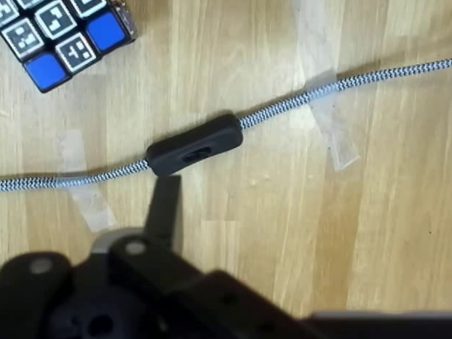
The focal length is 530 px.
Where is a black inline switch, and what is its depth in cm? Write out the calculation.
Location: (215, 136)
Edges: (148, 164), (240, 126)
Size in the image = √((240 − 148)² + (164 − 126)²) = 100 px
Physical size ≈ 5.9 cm
Distance from the camera = focal length × physical size / size in the image = 530 × 5.9 / 100 = 31.3 cm
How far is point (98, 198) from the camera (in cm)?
34.4
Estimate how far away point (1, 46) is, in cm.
31.3
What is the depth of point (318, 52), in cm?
32.1
